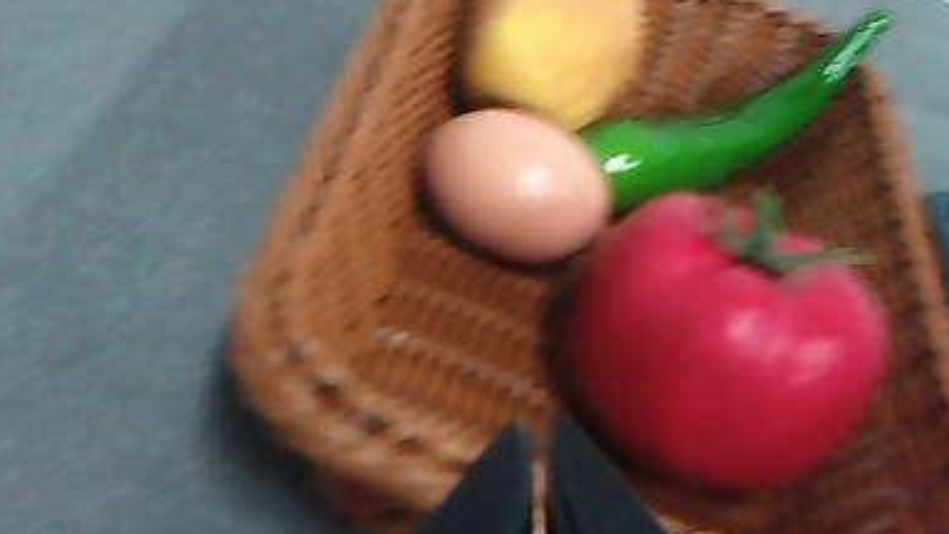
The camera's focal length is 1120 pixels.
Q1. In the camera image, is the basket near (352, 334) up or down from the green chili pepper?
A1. down

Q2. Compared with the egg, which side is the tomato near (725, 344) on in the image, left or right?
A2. right

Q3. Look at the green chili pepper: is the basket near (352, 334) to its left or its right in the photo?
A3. left

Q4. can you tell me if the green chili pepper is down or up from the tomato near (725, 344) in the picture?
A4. up

